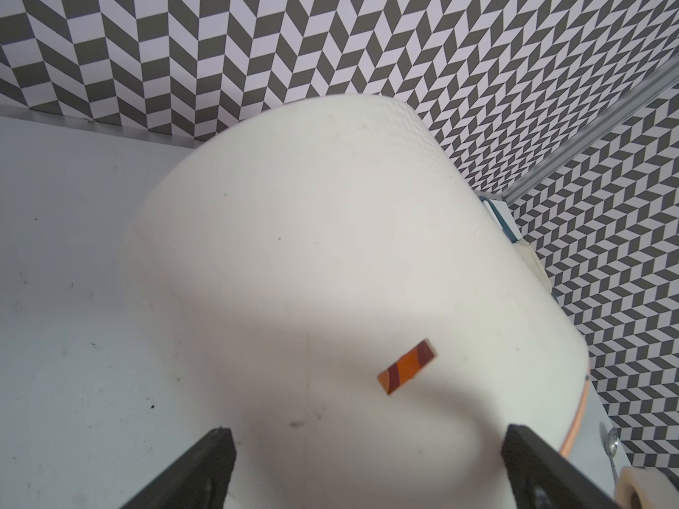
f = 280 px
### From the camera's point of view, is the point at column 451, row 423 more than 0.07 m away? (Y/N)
Y.

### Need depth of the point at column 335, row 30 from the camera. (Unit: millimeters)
342 mm.

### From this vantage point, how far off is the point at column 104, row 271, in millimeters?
275 mm.

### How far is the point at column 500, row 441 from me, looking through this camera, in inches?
3.8 in.

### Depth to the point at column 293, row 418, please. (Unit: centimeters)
10.5 cm.

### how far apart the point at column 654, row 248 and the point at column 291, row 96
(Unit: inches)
29.2 in.

